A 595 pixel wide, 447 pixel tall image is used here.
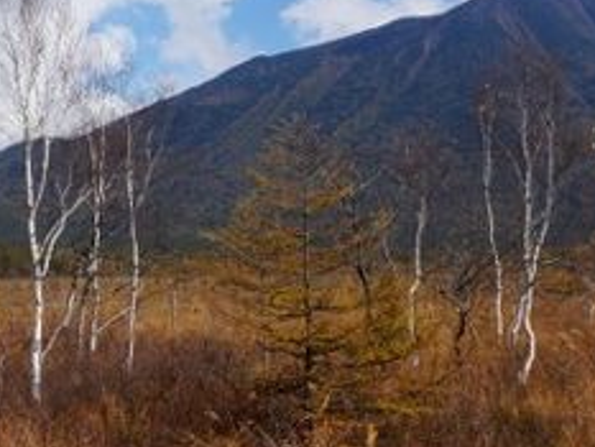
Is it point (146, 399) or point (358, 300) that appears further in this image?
point (146, 399)

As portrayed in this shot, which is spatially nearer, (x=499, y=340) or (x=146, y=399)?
(x=146, y=399)

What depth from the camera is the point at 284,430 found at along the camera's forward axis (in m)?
11.2

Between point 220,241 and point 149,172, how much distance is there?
13.6 meters

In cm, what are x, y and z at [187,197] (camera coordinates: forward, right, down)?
(3600, -430, -103)

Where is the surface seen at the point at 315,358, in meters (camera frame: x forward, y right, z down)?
(11.34, 0.21, 1.60)

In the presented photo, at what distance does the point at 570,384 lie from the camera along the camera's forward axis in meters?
16.2

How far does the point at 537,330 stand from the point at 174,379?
13678 mm

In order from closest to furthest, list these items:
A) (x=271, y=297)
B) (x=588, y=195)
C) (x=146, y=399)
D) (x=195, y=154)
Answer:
1. (x=271, y=297)
2. (x=146, y=399)
3. (x=588, y=195)
4. (x=195, y=154)

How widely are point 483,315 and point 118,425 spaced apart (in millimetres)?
16071

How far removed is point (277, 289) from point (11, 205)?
9155 mm

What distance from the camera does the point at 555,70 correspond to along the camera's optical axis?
2196 centimetres

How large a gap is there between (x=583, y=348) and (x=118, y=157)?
12.4 metres

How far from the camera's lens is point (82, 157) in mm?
23362

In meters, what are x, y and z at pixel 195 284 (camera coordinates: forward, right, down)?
(41.18, -4.54, 2.65)

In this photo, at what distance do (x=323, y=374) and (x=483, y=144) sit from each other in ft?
42.8

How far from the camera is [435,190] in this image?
24.0 m

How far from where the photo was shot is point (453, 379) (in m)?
15.3

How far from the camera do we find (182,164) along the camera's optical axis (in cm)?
2892

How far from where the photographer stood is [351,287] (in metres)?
12.8

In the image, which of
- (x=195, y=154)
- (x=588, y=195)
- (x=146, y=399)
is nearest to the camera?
(x=146, y=399)

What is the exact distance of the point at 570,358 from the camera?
2037 cm

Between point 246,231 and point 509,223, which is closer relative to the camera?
point 246,231
